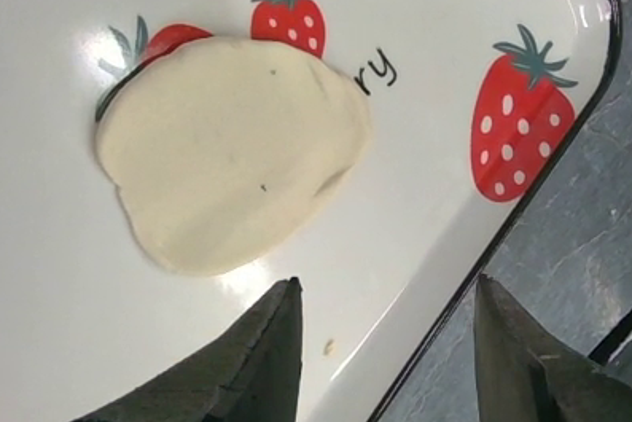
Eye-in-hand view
the dough located at (234, 129) width across (mm) ... 93
range to the dough located at (234, 129) (mm) ... 252
